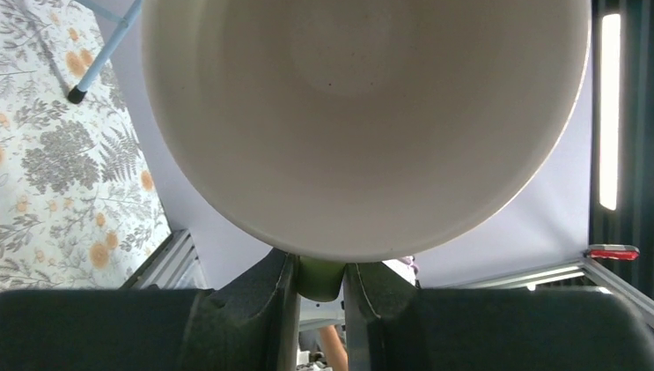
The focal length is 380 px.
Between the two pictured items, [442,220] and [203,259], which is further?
[203,259]

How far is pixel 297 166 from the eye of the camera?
3.97 inches

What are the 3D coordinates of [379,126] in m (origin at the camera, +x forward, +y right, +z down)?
(0.106, 0.015, -0.017)

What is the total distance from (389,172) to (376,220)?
1.5 centimetres

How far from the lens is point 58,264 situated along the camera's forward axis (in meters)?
0.48

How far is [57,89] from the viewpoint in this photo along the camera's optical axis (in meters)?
0.54

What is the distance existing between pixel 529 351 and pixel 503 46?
0.07 metres

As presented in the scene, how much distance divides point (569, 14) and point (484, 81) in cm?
2.1

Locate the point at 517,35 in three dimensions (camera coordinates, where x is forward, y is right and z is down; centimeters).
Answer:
(8.1, 4.1, -3.3)

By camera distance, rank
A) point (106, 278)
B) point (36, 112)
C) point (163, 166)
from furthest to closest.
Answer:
point (163, 166) → point (106, 278) → point (36, 112)

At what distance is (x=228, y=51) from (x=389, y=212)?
5.8 centimetres

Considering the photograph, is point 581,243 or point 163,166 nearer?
point 163,166

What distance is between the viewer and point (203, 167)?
85 mm

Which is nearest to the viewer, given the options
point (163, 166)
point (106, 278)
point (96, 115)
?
point (106, 278)

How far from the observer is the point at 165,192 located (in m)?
0.85

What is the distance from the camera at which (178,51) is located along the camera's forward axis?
8.6 centimetres

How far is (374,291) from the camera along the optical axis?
3.18 inches

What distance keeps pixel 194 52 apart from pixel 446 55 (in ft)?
0.20

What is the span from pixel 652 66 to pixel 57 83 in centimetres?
192.8

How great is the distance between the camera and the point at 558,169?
34.61 inches

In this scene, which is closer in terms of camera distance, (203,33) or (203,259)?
(203,33)

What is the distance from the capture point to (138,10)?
505 millimetres

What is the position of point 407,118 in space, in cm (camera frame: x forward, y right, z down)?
(10.2, 2.2, -1.8)
